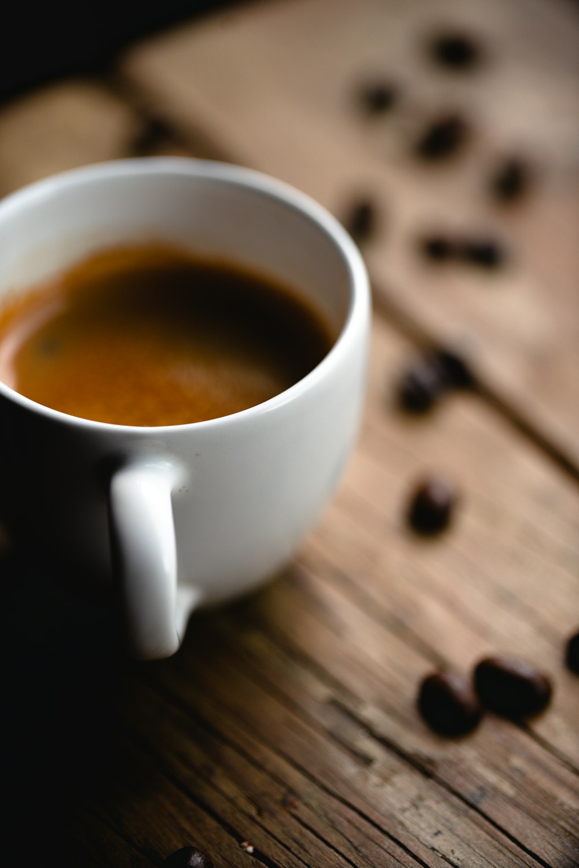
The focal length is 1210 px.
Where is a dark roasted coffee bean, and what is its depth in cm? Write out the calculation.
Position in the image: (511, 687)
Endpoints: (475, 673), (549, 701)
Size in the image = √((549 - 475)² + (701 - 673)²) = 79 px
Physical size ≈ 1.2 cm
Distance from the camera = focal length × physical size / size in the image = 1210 × 1.2 / 79 = 18.4 cm
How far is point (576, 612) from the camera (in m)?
0.200
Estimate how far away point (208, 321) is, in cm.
21.3
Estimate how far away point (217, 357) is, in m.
0.202
